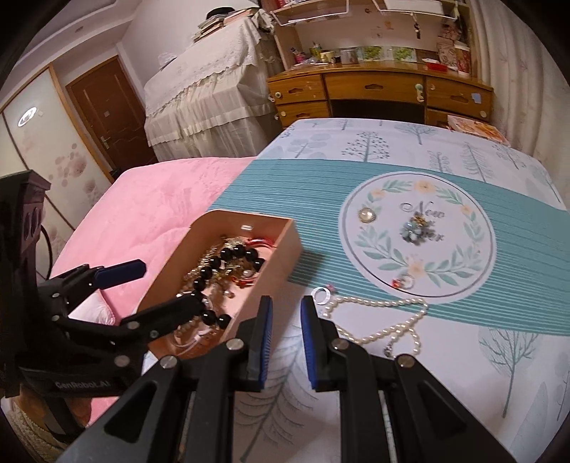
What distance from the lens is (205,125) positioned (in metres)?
1.30

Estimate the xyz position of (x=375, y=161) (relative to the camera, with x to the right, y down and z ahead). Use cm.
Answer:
(14.4, -13.5, 31.3)

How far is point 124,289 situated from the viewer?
0.49 meters

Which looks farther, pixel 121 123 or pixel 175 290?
pixel 121 123

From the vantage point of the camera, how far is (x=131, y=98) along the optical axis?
200.3cm

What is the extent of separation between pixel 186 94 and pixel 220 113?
0.43 meters

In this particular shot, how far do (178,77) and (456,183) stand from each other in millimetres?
1956

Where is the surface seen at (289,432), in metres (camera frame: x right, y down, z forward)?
(0.003, 0.152, 0.128)

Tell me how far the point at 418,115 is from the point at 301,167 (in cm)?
87.8

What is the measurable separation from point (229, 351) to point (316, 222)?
213 mm

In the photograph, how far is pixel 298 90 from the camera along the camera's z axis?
3.129 feet

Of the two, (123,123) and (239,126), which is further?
(123,123)

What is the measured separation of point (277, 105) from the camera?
3.554ft

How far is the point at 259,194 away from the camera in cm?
33.8

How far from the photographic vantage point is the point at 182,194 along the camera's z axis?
705 millimetres

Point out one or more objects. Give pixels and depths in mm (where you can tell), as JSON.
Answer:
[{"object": "pearl button", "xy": [367, 214], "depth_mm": 249}, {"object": "small red ring", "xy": [403, 282]}, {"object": "flower brooch", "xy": [415, 225], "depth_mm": 203}, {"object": "silver ring", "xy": [322, 295]}, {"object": "white pearl necklace", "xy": [384, 302]}]

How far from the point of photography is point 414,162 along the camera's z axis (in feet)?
0.95
